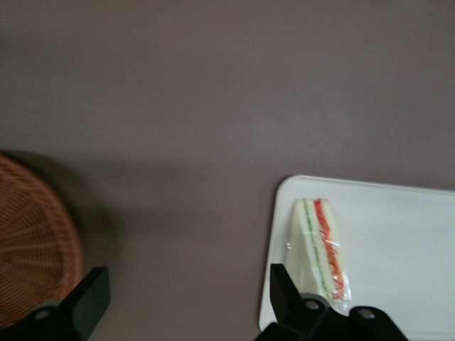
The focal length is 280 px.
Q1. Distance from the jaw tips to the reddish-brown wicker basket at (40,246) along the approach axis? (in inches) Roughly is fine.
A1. about 8 in

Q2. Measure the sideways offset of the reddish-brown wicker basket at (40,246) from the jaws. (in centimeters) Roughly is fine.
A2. left: 24 cm

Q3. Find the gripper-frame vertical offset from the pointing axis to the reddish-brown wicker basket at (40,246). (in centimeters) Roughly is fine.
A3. down: 8 cm

